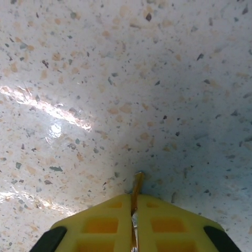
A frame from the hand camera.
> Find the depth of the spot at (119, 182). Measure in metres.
The camera is 0.092 m from the spot at (119, 182).
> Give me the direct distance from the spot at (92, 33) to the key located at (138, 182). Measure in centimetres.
Approximately 6.3 cm.
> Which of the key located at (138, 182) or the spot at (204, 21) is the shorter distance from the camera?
The spot at (204, 21) is nearer.
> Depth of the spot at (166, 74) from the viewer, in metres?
Depth: 0.074 m.
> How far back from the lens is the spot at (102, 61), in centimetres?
Close to 7.5 cm.
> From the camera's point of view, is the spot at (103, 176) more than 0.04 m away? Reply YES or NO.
YES
